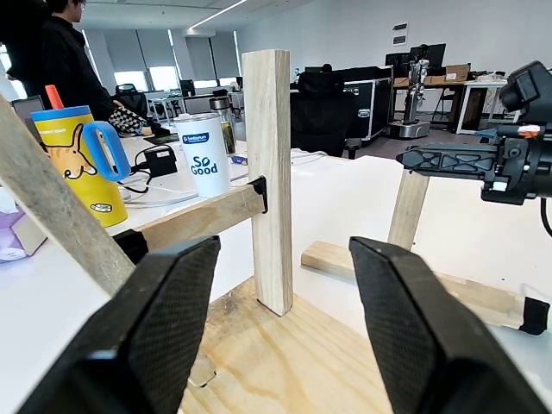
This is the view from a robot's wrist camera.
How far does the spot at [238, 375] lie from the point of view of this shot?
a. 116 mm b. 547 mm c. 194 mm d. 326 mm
c
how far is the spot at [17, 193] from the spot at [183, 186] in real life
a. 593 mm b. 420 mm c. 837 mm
a
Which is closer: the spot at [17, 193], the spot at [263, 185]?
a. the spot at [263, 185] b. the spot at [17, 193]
b
